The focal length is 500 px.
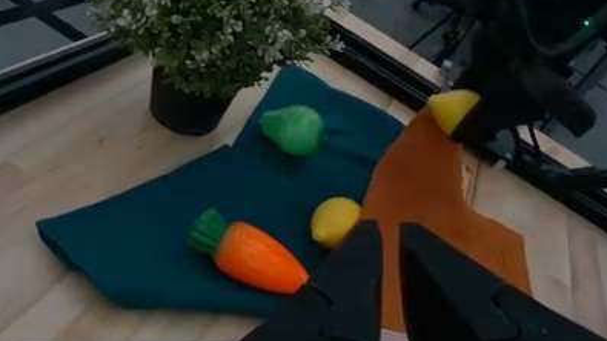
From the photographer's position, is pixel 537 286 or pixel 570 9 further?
pixel 537 286

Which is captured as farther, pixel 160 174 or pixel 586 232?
pixel 586 232

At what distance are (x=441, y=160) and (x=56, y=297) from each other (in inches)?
12.31

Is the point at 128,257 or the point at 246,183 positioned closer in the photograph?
the point at 128,257

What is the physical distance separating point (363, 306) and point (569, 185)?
2.189 feet

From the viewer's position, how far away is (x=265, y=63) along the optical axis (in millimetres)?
365

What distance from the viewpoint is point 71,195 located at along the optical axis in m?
0.37

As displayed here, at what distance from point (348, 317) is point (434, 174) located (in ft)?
1.29

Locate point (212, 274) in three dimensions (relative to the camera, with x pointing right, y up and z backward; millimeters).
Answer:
(-62, -72, -353)

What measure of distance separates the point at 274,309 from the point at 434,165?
19.1 cm

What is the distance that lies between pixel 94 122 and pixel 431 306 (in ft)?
1.34

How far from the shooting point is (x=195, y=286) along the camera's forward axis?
0.34 metres

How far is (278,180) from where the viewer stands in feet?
1.49

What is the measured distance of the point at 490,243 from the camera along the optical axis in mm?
506

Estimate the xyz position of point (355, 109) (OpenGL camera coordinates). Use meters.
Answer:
(0.063, 0.072, -0.590)

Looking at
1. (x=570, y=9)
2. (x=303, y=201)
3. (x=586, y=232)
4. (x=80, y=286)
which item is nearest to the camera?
(x=80, y=286)

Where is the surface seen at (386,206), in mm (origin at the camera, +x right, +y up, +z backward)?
(74, -32, -439)

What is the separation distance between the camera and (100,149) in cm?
41.3

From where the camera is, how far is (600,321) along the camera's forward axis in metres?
0.50

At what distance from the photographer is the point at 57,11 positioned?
212.0cm

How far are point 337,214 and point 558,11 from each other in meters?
0.23

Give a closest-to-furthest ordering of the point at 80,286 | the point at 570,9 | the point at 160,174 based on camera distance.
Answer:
the point at 80,286 → the point at 570,9 → the point at 160,174

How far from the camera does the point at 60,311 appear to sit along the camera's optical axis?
31.0 cm
